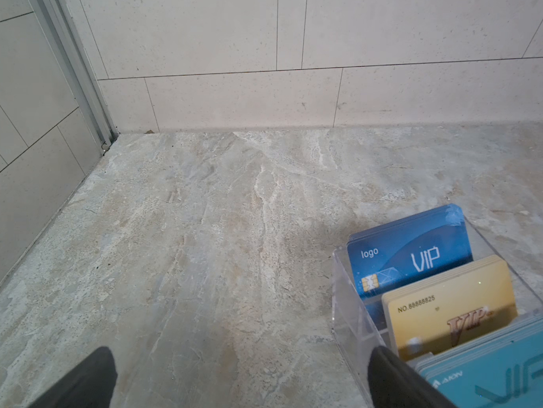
Should an alarm that triggers when the blue credit card at pixel (412, 248) is left of the gripper in the camera view stay silent?
yes
If this photo were printed on thin paper and viewed from the front, which side would the blue credit card at pixel (412, 248) be on, right or left?
right
